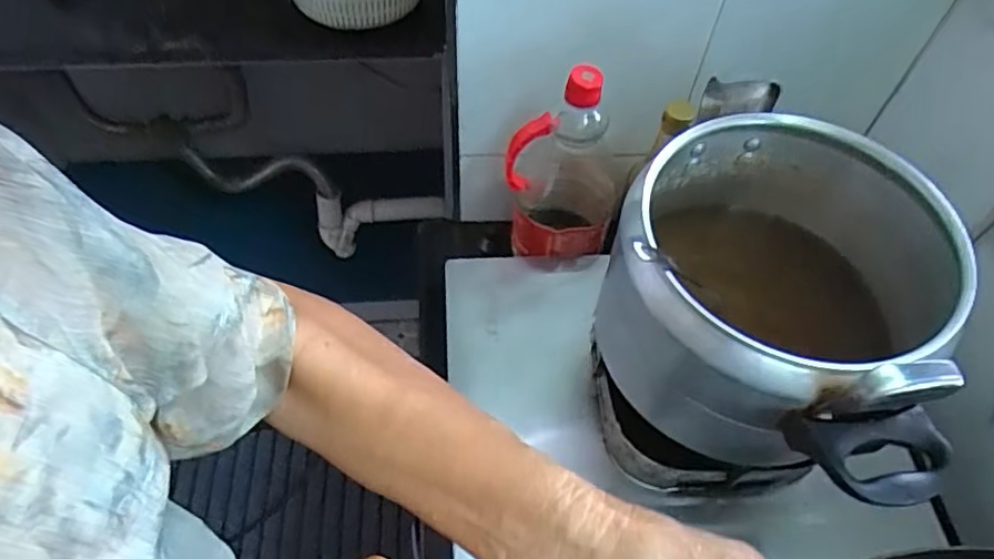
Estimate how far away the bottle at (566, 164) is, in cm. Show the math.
Endpoints: (575, 64), (594, 254)
Physical span ≈ 20.5 cm
Span in the image = √((594 - 575)² + (254 - 64)²) = 191 px
Focal length ≈ 660 px
Depth = focal length × physical span / span in the image = 660 × 20.5 / 191 = 70.8 cm
